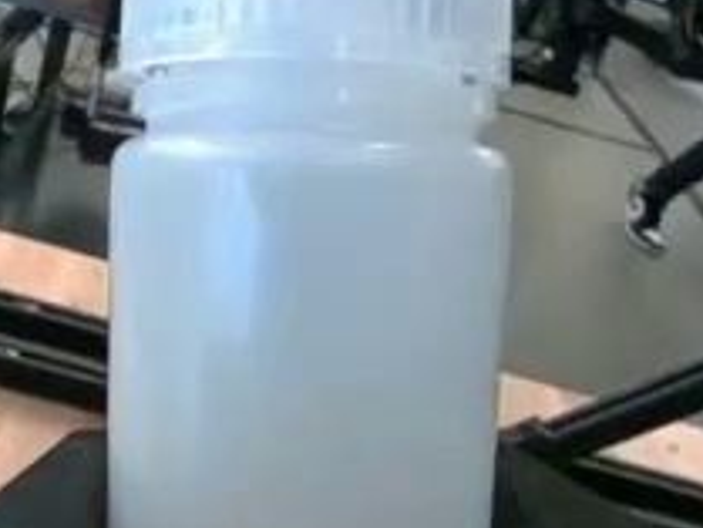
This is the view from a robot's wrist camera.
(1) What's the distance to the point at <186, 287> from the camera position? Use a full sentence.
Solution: Looking through the camera, the point at <186, 287> is about 84 mm away.
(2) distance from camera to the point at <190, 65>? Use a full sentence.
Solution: From the viewpoint of this photo, the point at <190, 65> is 85 mm away.
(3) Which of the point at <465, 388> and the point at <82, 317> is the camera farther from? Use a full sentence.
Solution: Of the point at <465, 388> and the point at <82, 317>, the camera is farther from the point at <82, 317>.
